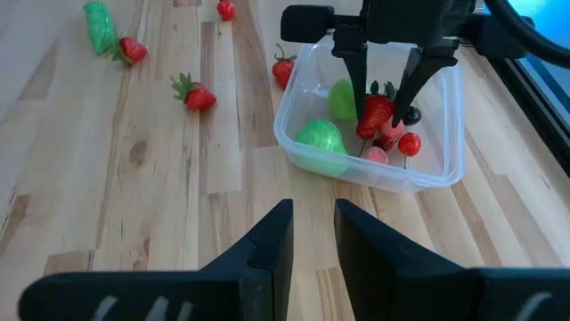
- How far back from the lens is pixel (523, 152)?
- about 33.9 cm
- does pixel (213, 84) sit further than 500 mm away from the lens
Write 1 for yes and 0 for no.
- 0
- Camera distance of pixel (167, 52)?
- about 37.6 cm
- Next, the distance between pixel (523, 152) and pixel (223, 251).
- about 35.7 cm
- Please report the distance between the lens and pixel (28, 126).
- about 31.0 cm
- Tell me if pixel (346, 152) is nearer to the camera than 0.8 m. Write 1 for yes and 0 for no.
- 1
